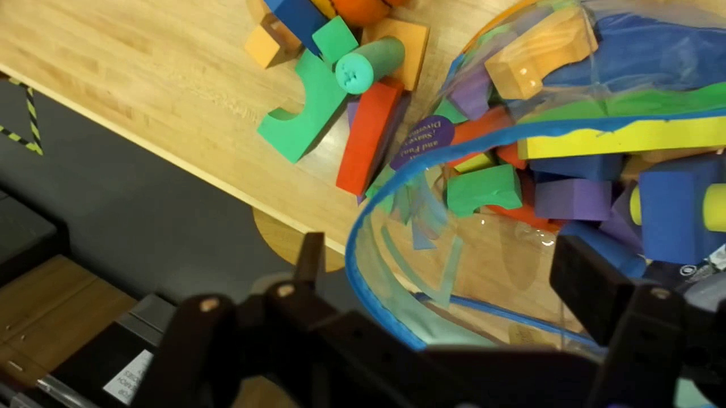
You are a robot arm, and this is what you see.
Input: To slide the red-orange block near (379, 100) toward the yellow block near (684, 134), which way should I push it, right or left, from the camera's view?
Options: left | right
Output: right
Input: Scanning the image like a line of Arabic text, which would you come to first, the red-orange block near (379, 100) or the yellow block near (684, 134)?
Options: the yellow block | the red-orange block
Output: the yellow block
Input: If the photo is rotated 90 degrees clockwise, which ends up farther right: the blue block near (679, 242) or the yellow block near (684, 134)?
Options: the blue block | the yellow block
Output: the yellow block
